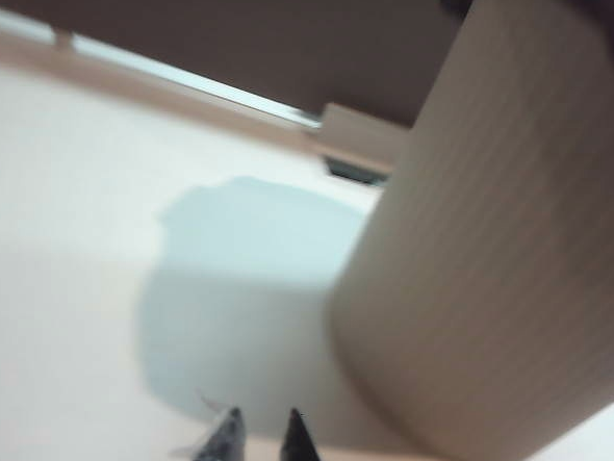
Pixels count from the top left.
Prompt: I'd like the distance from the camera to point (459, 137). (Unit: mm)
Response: About 218 mm.

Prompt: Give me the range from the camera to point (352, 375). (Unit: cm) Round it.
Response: About 32 cm.

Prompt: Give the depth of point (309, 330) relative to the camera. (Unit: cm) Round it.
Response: About 33 cm.

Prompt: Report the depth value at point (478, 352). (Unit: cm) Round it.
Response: About 24 cm.

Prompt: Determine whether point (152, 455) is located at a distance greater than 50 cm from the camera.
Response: Nope.

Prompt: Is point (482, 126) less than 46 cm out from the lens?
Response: Yep.

